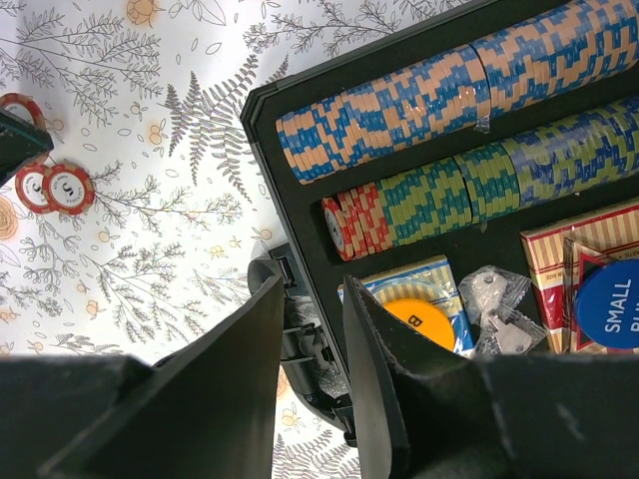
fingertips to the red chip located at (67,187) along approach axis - 143 mm
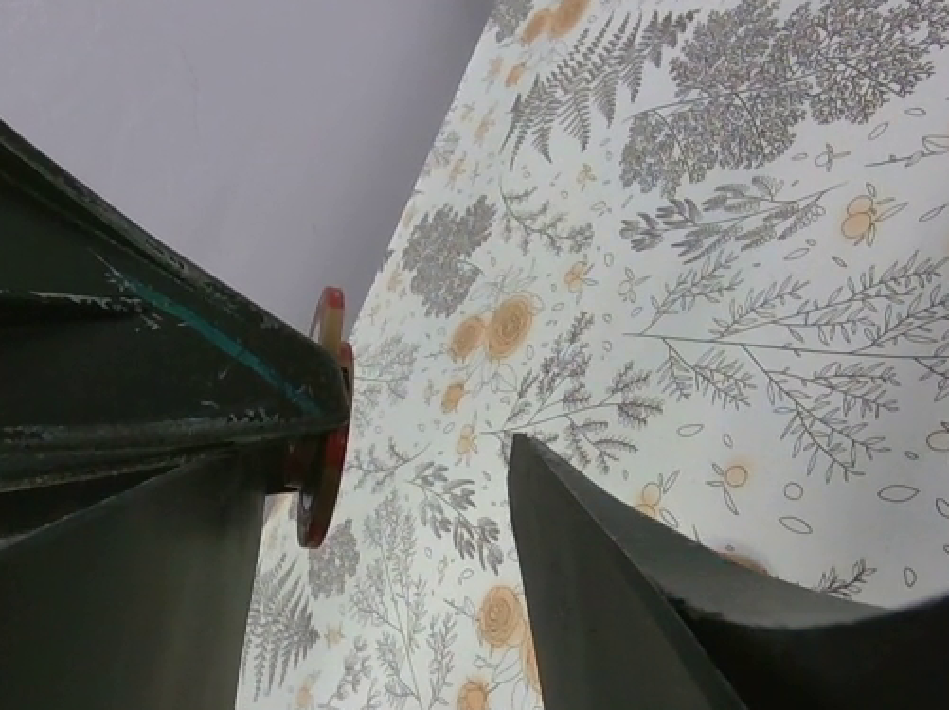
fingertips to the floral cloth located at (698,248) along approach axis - 159 mm
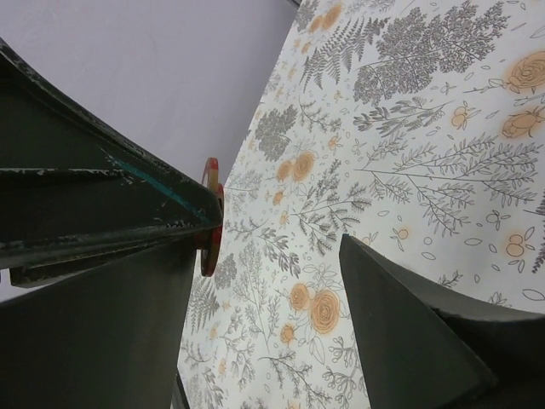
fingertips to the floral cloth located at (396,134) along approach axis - 160 mm
